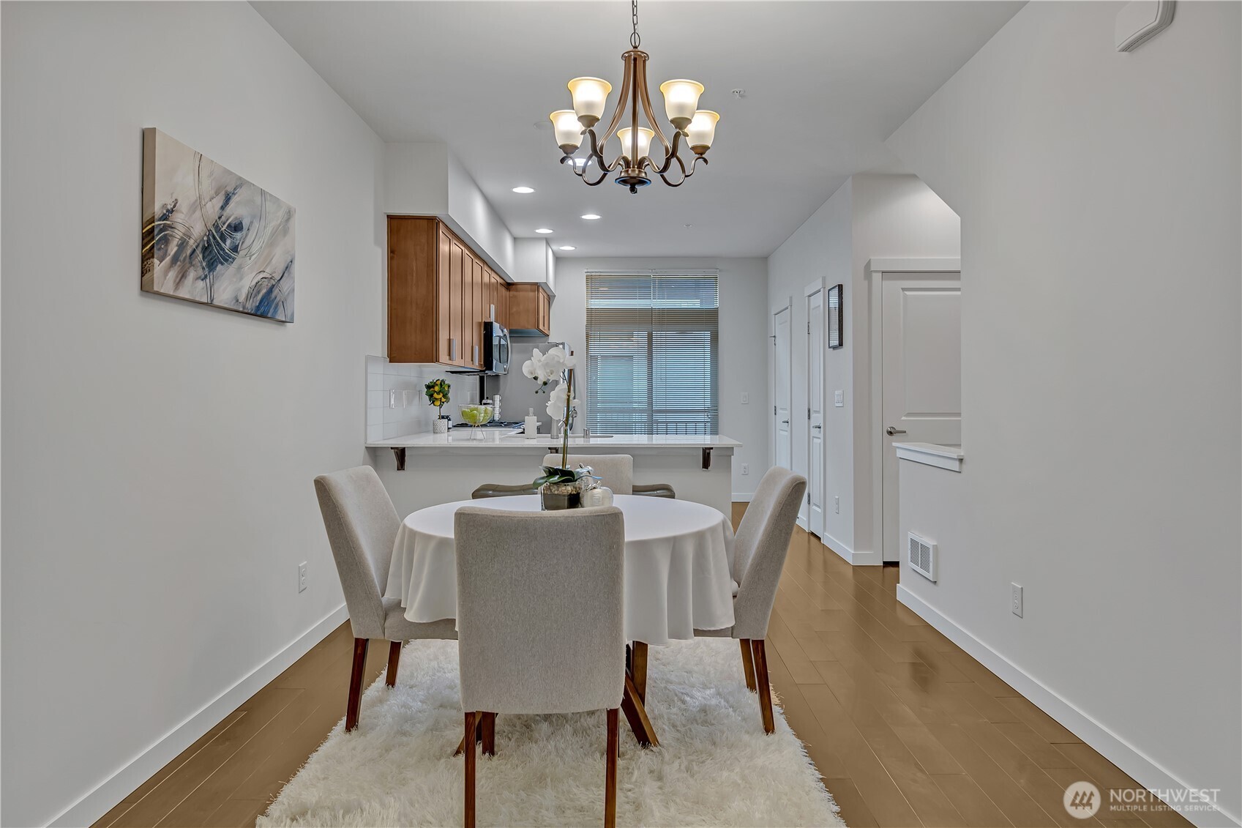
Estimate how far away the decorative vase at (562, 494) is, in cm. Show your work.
Edge pixels: (539, 496), (580, 496)
True span ≈ 13.1 cm
Apparent span = 580 - 539 = 41 px
Focal length ≈ 700 px
Depth = focal length * true span / apparent span = 700 * 13.1 / 41 = 223.7 cm
